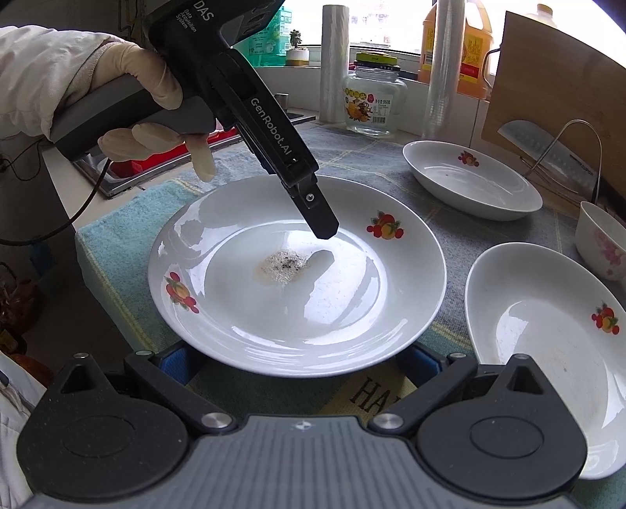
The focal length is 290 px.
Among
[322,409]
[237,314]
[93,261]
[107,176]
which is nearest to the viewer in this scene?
[322,409]

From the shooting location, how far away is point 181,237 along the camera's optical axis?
0.174m

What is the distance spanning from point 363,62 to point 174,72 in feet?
1.244

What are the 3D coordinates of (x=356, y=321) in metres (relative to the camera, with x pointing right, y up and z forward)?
(0.029, -0.028, 0.153)

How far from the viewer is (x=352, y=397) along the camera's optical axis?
13.5 centimetres

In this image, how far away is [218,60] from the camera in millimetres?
122

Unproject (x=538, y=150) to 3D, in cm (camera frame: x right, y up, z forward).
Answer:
(34.6, 17.2, 29.3)

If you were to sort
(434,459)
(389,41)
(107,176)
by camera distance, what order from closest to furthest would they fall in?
(434,459) → (107,176) → (389,41)

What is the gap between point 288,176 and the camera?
0.496 feet

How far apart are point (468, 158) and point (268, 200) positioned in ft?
1.003

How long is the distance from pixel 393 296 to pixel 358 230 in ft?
0.249

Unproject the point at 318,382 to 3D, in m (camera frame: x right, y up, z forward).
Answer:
(0.008, -0.058, 0.141)

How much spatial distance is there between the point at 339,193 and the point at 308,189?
0.248 ft

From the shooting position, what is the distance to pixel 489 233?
0.246 metres

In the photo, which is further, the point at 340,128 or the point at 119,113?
the point at 340,128

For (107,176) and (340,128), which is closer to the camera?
(107,176)

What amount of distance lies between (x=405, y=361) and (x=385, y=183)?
23.1 cm

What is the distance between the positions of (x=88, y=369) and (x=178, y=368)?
0.135 ft

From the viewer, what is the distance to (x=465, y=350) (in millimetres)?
152

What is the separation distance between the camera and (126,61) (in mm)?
127

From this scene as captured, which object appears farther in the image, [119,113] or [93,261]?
[93,261]

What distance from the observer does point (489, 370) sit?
0.079 m

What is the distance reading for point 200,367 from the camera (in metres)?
0.120
